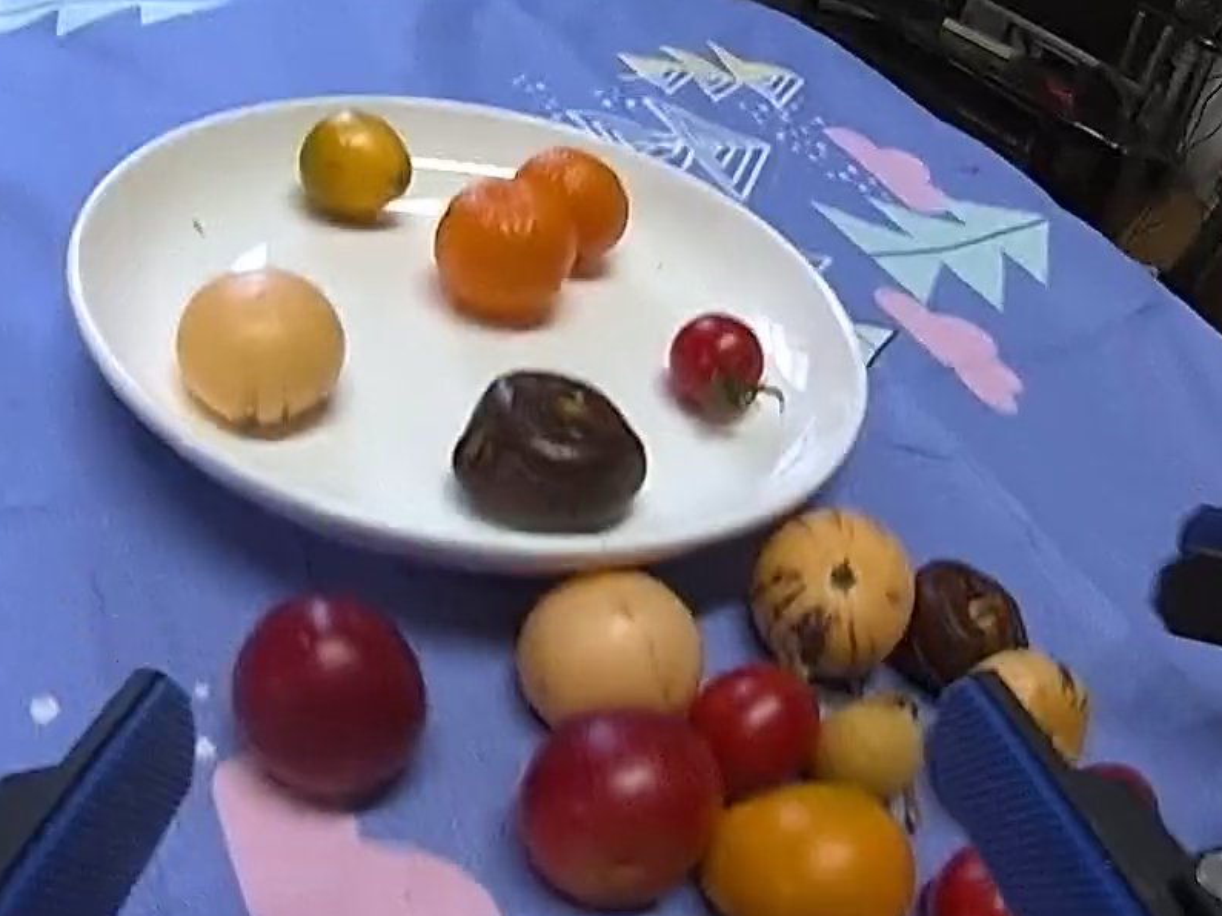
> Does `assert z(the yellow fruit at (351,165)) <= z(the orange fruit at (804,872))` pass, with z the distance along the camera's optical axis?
no
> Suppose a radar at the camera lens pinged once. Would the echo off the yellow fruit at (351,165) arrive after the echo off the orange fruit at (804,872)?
yes
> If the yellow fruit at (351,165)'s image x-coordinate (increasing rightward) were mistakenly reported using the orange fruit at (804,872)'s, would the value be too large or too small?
too large
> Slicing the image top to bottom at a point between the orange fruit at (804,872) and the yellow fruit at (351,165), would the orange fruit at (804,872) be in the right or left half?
right
